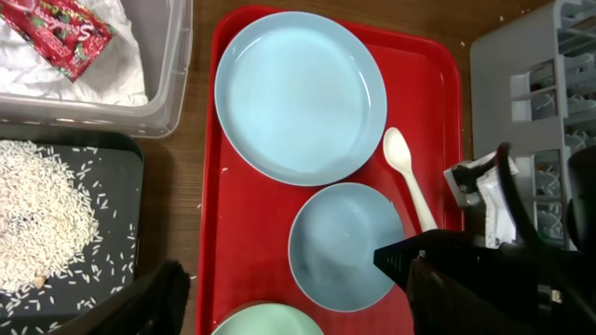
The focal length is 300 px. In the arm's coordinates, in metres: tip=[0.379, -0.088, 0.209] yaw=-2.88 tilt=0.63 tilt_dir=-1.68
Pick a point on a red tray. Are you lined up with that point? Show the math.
Red tray: pixel (251, 205)
Where the gripper would land if lowered vertically: (242, 226)
Error right in the picture ≈ 0.010 m
Error up in the picture ≈ 0.021 m
Picture right, in the arm's axes = (cos(yaw), sin(yaw)) = (cos(-2.88), sin(-2.88)) = (-0.966, -0.259)
Picture up, in the arm's axes = (-sin(yaw), cos(yaw)) = (0.259, -0.966)
Move = error right × picture right + error up × picture up = 0.010 × (-0.966, -0.259) + 0.021 × (0.259, -0.966) = (-0.004, -0.023) m
Goal = tip + move = (0.379, -0.088) + (-0.004, -0.023) = (0.375, -0.111) m
Length of the move = √((-0.004)² + (-0.023)²) = 0.023 m
Lined up (within 0.02 m)? 0.023 ≥ 0.02, so no
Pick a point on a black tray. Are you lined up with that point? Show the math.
Black tray: pixel (116, 167)
Where the gripper would land if lowered vertically: (242, 226)
Error right in the picture ≈ -0.117 m
Error up in the picture ≈ 0.055 m
Picture right, in the arm's axes = (cos(yaw), sin(yaw)) = (cos(-2.88), sin(-2.88)) = (-0.966, -0.259)
Picture up, in the arm's axes = (-sin(yaw), cos(yaw)) = (0.259, -0.966)
Move = error right × picture right + error up × picture up = -0.117 × (-0.966, -0.259) + 0.055 × (0.259, -0.966) = (0.127, -0.023) m
Goal = tip + move = (0.379, -0.088) + (0.127, -0.023) = (0.506, -0.111) m
Length of the move = √(0.127² + (-0.023)²) = 0.129 m
Lined up (within 0.02 m)? 0.129 ≥ 0.02, so no
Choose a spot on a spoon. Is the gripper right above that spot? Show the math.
Spoon: pixel (396, 150)
Where the gripper would land if lowered vertically: (242, 226)
Error right in the picture ≈ 0.170 m
Error up in the picture ≈ 0.086 m
Picture right, in the arm's axes = (cos(yaw), sin(yaw)) = (cos(-2.88), sin(-2.88)) = (-0.966, -0.259)
Picture up, in the arm's axes = (-sin(yaw), cos(yaw)) = (0.259, -0.966)
Move = error right × picture right + error up × picture up = 0.170 × (-0.966, -0.259) + 0.086 × (0.259, -0.966) = (-0.142, -0.127) m
Goal = tip + move = (0.379, -0.088) + (-0.142, -0.127) = (0.237, -0.215) m
Length of the move = √((-0.142)² + (-0.127)²) = 0.191 m
Lined up (within 0.02 m)? 0.191 ≥ 0.02, so no
